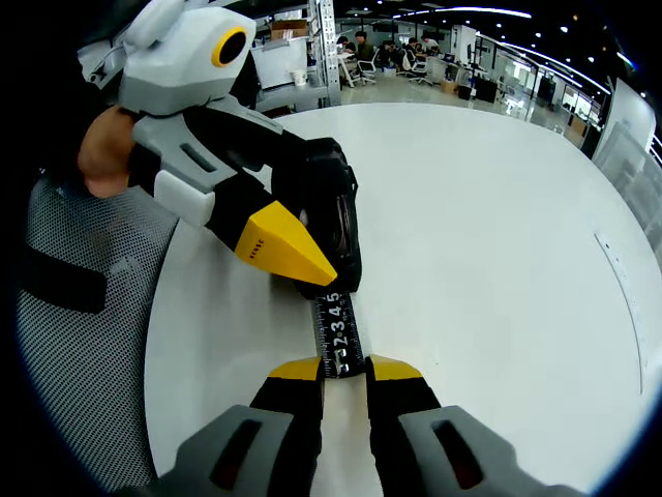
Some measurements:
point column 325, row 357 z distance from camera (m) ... 0.114
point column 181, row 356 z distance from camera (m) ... 0.129
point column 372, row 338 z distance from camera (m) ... 0.133
